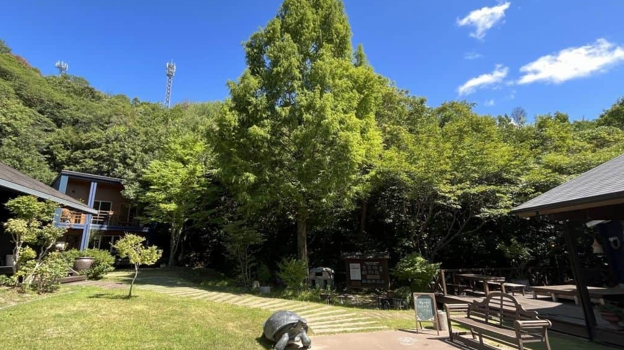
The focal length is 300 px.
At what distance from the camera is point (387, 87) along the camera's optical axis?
18.4 m

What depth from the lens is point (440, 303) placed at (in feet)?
32.8

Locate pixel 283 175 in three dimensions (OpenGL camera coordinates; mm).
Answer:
(-1098, 22, -11124)

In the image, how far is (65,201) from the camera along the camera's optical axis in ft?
31.3

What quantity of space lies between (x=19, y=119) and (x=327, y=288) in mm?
32962

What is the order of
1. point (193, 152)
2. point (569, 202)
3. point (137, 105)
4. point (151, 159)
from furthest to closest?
point (137, 105), point (151, 159), point (193, 152), point (569, 202)

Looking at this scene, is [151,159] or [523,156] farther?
[151,159]

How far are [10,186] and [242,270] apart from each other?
8052mm

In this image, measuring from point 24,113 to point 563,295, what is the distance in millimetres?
41327

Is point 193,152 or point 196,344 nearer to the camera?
point 196,344

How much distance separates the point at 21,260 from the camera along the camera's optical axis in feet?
24.9

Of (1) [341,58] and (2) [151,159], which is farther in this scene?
(2) [151,159]

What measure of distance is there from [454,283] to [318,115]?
8246mm

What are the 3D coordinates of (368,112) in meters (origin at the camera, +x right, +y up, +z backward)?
(2.35, 2.71, -12.75)

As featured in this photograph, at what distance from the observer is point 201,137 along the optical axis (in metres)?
21.1

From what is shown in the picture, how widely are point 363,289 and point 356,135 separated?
6.41 m

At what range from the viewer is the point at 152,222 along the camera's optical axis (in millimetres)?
21057

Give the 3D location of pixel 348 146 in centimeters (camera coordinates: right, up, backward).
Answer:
(118, 99, -1004)

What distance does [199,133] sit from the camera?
2268 cm

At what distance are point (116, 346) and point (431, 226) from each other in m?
12.9

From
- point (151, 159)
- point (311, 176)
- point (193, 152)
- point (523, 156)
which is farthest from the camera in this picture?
point (151, 159)

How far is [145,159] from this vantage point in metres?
22.5

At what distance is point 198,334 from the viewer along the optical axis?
17.6 feet
